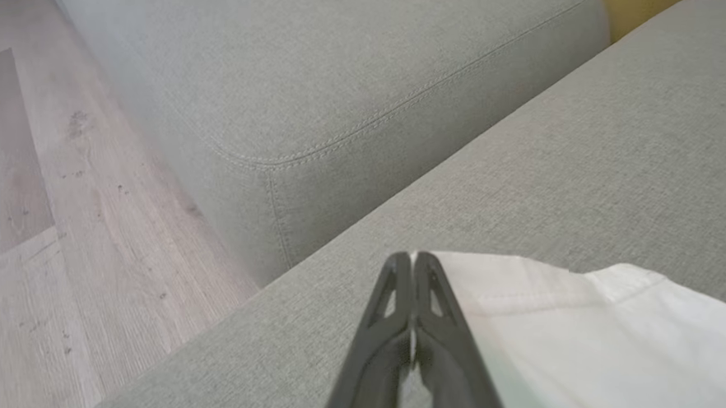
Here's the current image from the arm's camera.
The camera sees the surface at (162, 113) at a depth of 48.6 centimetres.
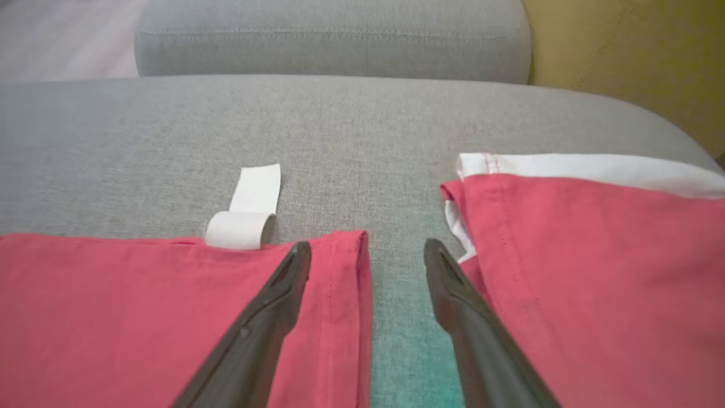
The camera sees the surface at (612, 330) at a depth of 8.9 centimetres.
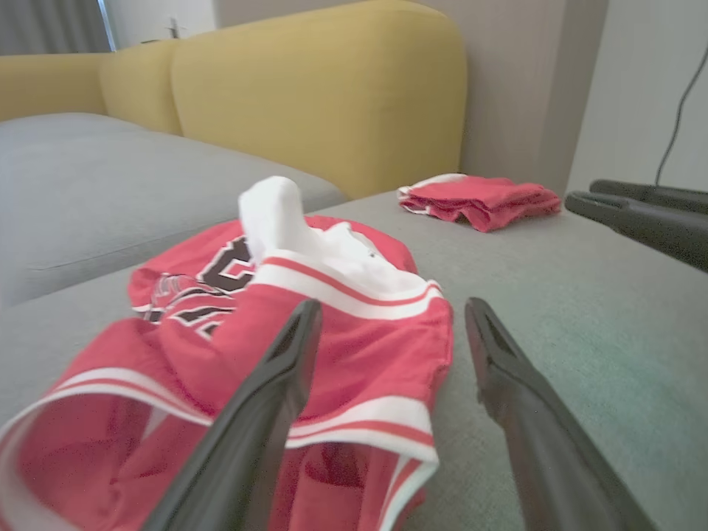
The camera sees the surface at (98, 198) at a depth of 60.9 centimetres.
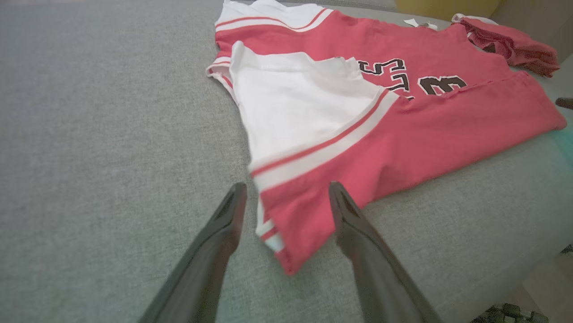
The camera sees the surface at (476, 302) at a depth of 14.4 centimetres.
